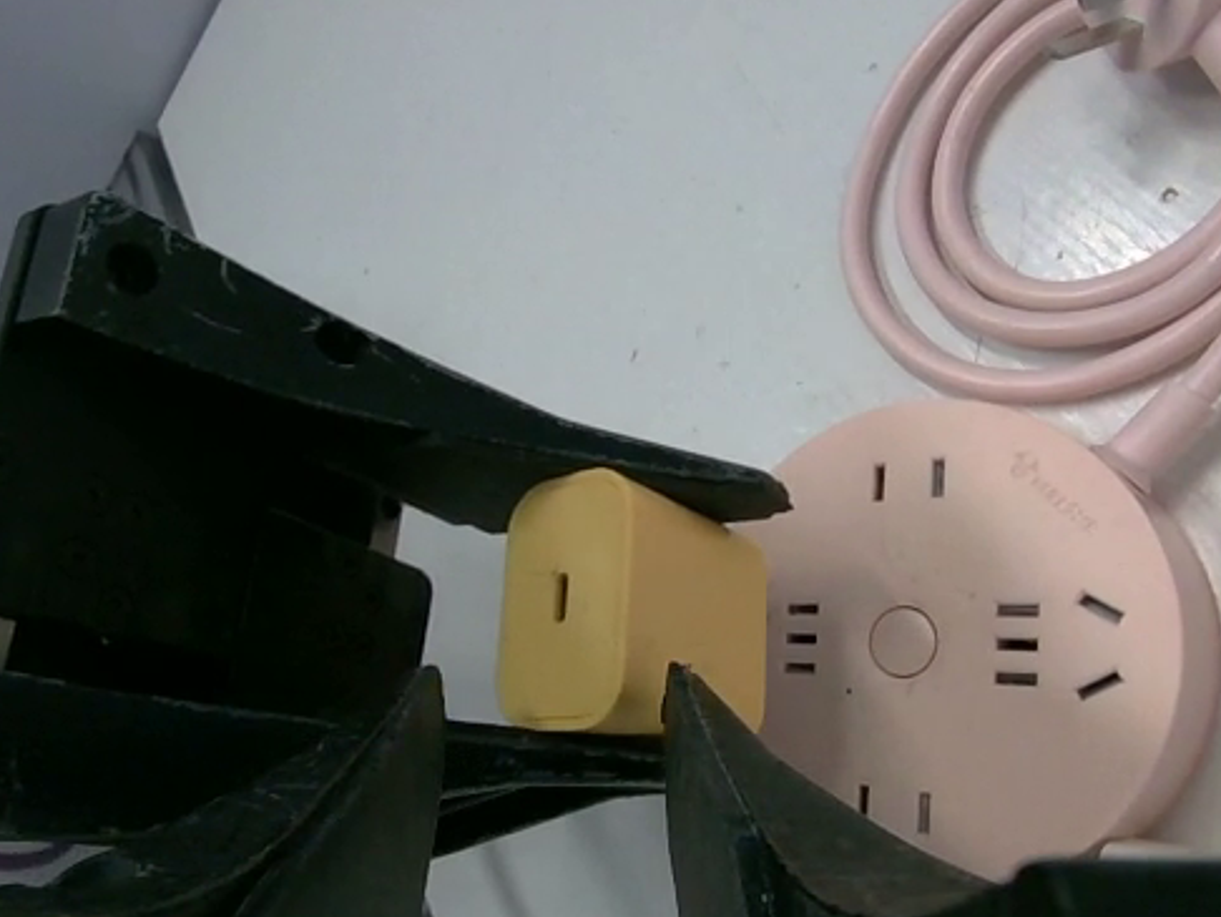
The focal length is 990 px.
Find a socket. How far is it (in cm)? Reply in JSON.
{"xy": [998, 649], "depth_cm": 18.4}
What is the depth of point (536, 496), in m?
0.17
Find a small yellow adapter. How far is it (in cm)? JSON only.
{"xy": [624, 584], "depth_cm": 15.2}
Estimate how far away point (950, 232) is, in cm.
22.8
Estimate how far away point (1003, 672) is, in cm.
18.2
